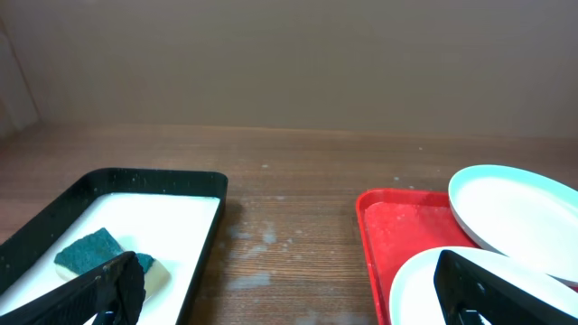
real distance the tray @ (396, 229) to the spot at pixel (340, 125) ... 31 cm.
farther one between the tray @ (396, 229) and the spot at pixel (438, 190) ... The spot at pixel (438, 190).
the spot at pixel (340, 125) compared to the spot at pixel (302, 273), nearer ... The spot at pixel (302, 273).
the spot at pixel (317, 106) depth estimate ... 60 cm.
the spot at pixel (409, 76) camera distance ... 56 cm.
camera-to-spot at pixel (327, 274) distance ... 30 cm.
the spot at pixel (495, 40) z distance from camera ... 52 cm.
